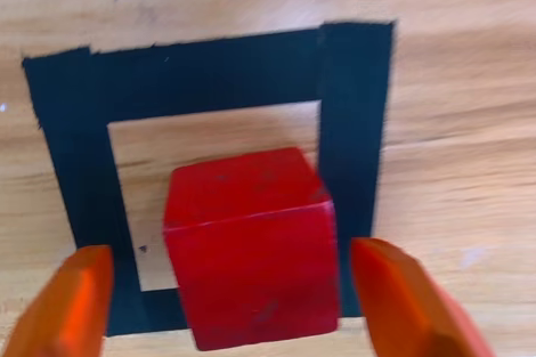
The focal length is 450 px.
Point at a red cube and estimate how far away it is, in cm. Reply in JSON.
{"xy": [249, 218], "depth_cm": 10.1}
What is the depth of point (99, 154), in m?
0.138
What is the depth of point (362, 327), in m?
0.173
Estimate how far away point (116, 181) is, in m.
0.143
